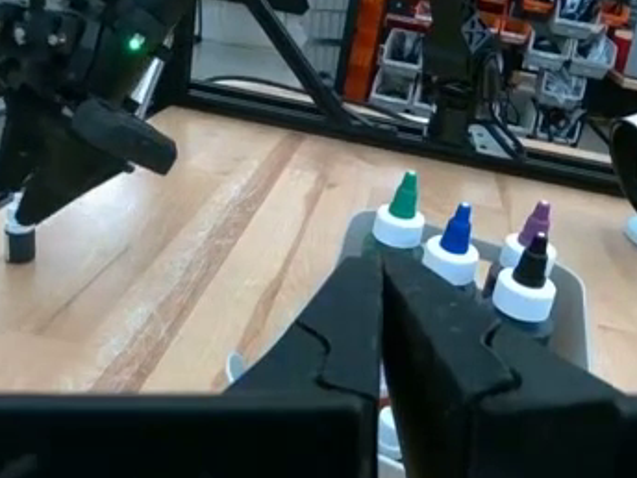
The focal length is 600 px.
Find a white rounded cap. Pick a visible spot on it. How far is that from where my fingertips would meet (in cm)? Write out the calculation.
Where the fingertips would meet: at (378, 270), depth ≈ 10.9 cm
White rounded cap: at (524, 302), depth ≈ 27.9 cm
Forward = object depth - fingertip depth = 27.9 - 10.9 = 17.0 cm
Right of the fingertips ≈ 8.5 cm
Down from the fingertips ≈ 4.4 cm
Straight-line distance = √(forward² + right² + down²) = √(17.0² + 8.5² + 4.4²) = 19.5 cm
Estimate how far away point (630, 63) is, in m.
2.167
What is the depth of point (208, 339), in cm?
36.2
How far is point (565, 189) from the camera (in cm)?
71.2
